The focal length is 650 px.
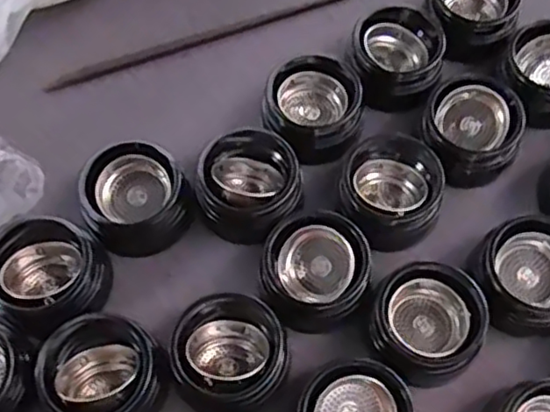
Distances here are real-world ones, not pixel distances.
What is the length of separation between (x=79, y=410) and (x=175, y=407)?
0.053 meters

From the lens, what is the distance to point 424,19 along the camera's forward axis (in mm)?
428

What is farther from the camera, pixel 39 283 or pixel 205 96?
pixel 205 96

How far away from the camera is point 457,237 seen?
400 millimetres

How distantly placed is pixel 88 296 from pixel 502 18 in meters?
0.322

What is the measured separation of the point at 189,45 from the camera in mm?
460

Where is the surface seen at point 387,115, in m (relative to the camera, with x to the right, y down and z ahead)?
(0.075, -0.060, 0.436)

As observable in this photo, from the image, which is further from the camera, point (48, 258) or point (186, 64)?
point (186, 64)

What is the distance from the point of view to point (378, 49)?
1.446 ft

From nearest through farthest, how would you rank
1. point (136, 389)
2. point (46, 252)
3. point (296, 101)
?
point (136, 389) < point (46, 252) < point (296, 101)

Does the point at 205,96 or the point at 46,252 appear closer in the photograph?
the point at 46,252

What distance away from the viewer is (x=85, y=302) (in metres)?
0.365

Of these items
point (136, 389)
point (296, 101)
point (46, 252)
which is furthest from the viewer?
point (296, 101)

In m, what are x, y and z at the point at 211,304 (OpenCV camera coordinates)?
(-0.035, 0.055, 0.356)

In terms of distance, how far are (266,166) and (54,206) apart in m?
0.131

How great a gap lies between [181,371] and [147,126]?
0.168 metres

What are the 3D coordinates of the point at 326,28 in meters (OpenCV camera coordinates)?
(0.037, -0.126, 0.469)

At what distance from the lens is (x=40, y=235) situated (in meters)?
0.377

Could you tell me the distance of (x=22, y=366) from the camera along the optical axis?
1.181 feet

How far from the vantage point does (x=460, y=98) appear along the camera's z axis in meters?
0.407

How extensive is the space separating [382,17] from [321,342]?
0.214m

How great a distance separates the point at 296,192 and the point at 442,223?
3.76 inches

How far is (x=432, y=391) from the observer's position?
355 millimetres
